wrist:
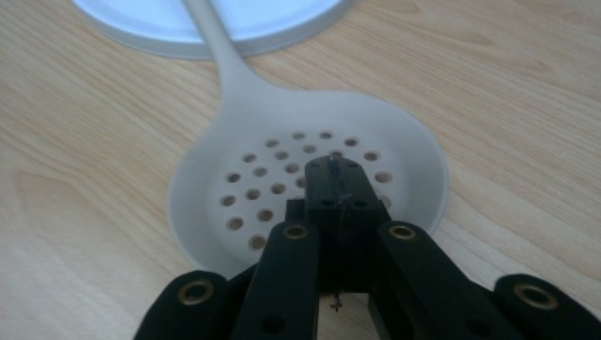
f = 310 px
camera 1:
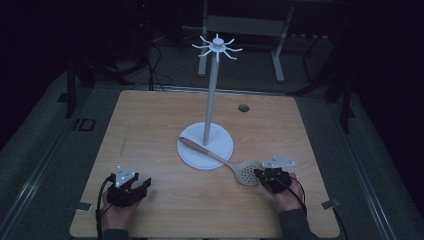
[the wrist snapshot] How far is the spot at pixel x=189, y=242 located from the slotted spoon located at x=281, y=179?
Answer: About 4.5 cm
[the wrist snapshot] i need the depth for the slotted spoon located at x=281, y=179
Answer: About 13.2 cm
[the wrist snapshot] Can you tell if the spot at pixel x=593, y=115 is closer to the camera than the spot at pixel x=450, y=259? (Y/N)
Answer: N
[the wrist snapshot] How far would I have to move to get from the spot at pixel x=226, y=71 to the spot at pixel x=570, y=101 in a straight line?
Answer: About 19.4 cm
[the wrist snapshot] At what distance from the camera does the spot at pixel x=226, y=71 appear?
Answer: About 16.7 cm
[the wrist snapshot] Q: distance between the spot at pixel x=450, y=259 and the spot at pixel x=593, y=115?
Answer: About 17.6 cm
